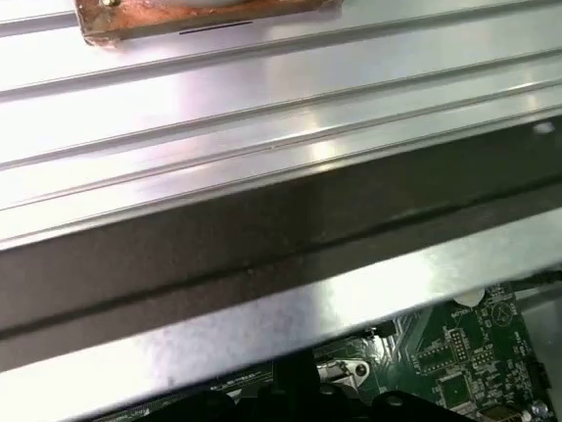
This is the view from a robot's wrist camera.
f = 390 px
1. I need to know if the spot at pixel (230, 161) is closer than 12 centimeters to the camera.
no
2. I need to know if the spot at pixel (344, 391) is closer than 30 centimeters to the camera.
yes
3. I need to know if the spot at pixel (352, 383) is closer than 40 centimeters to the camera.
yes
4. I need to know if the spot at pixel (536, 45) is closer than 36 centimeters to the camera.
yes
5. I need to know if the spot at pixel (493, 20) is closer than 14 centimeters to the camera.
no
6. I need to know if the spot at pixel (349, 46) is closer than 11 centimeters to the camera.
no
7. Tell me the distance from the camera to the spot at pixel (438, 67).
25.0 centimeters
